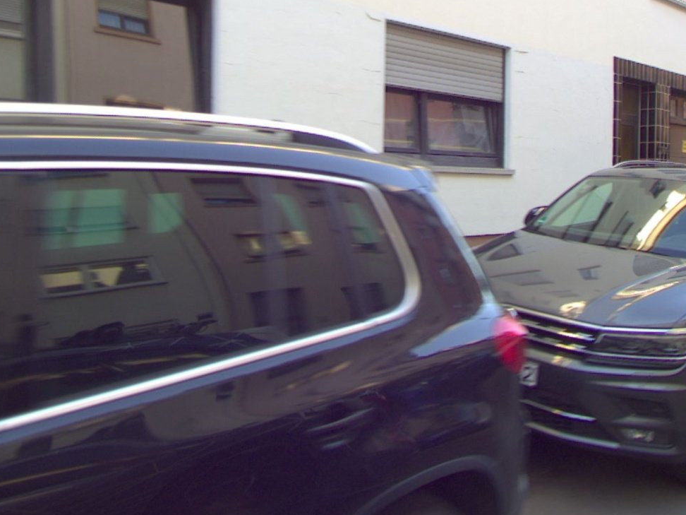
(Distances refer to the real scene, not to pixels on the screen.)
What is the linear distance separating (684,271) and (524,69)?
5172mm

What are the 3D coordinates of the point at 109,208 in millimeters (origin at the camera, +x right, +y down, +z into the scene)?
(-489, -99, 1466)

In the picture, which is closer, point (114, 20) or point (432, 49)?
point (432, 49)

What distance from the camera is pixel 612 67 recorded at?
964 centimetres

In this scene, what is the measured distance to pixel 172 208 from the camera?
5.19 ft

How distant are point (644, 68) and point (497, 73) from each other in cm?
343

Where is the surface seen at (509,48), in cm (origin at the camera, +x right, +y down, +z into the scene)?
(200, -242, 825)

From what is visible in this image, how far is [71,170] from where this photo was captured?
1420 mm

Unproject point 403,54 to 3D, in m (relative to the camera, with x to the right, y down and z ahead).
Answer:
(0.62, -2.04, 7.15)

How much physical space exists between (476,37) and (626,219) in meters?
3.00

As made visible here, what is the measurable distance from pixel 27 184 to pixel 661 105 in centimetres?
1104

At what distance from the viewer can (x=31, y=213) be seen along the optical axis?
1338 millimetres

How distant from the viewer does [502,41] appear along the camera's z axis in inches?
317

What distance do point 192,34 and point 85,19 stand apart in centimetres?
347

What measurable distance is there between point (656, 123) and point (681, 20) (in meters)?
1.74

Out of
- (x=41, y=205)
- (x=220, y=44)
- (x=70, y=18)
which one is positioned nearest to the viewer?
(x=41, y=205)

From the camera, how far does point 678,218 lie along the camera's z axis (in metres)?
6.49

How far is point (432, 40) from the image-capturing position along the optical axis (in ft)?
24.3

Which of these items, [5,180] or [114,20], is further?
[114,20]

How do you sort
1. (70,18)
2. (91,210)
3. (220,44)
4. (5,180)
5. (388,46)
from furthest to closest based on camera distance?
(70,18), (388,46), (220,44), (91,210), (5,180)

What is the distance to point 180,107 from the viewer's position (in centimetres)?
171

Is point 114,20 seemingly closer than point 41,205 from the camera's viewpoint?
No

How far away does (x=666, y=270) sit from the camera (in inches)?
149
